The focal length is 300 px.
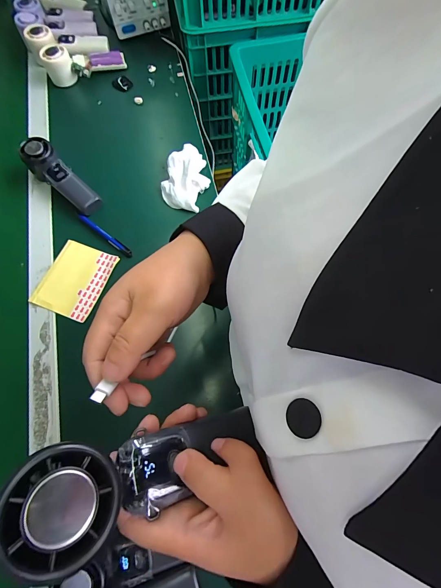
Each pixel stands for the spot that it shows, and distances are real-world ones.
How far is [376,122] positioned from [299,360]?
0.122m

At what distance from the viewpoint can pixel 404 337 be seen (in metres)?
0.117

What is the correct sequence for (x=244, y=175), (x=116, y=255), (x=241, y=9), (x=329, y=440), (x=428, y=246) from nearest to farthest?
(x=428, y=246) < (x=329, y=440) < (x=244, y=175) < (x=116, y=255) < (x=241, y=9)

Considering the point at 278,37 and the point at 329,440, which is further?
the point at 278,37

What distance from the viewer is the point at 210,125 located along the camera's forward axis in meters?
0.827

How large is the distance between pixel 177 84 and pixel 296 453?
74.0 cm

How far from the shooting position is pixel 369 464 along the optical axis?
126 mm

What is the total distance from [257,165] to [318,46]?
13.8 cm

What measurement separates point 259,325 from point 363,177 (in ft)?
0.299

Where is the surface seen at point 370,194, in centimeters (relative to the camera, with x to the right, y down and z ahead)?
(7.0, -4.7, 13.9)

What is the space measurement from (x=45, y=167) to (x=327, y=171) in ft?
1.760

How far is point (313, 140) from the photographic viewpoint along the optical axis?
0.536 ft

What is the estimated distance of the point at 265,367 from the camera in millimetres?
164

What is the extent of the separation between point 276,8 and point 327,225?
0.737 meters

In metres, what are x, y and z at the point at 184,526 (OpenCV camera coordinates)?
(-0.021, 0.134, 0.172)

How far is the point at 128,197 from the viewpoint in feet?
1.783

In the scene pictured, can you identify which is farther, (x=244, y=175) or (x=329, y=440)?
(x=244, y=175)

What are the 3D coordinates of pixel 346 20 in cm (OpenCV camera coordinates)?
(6.0, -13.0, 14.1)

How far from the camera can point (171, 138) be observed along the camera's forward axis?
0.597 meters

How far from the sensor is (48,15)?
0.673 meters

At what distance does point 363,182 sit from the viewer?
0.144m

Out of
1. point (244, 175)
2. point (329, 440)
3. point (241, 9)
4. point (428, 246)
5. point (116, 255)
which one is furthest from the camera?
point (241, 9)
